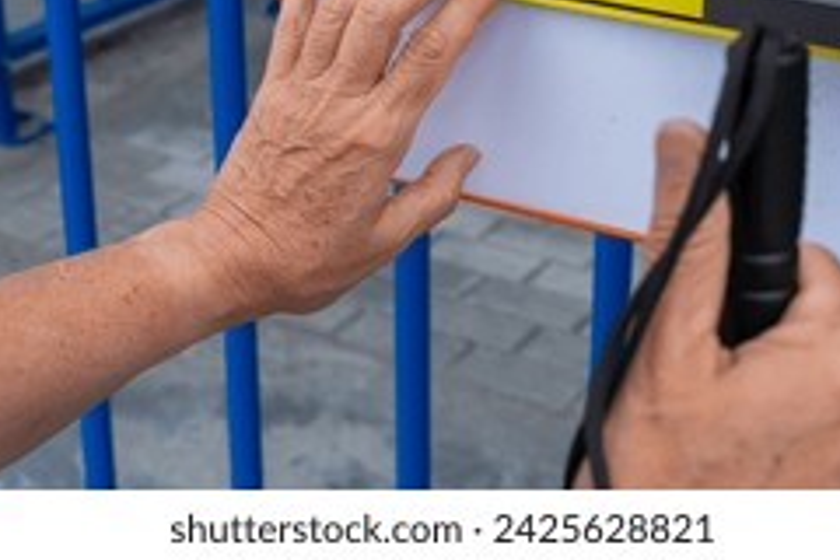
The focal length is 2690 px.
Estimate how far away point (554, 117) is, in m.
1.08
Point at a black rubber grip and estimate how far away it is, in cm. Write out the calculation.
Location: (768, 201)
Edges: (750, 337), (792, 40)
Size in the image = √((792 - 750)² + (337 - 40)²) = 300 px
Physical size ≈ 8.9 cm
Depth = focal length · physical size / size in the image = 2690 · 8.9 / 300 = 79.8 cm
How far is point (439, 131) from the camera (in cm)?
112.5
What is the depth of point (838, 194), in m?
1.01
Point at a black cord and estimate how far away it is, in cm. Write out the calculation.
Location: (701, 197)
Edges: (568, 484), (771, 33)
Size in the image = √((771 - 568)² + (484 - 33)²) = 495 px
Physical size ≈ 14.3 cm
Depth = focal length · physical size / size in the image = 2690 · 14.3 / 495 = 77.7 cm
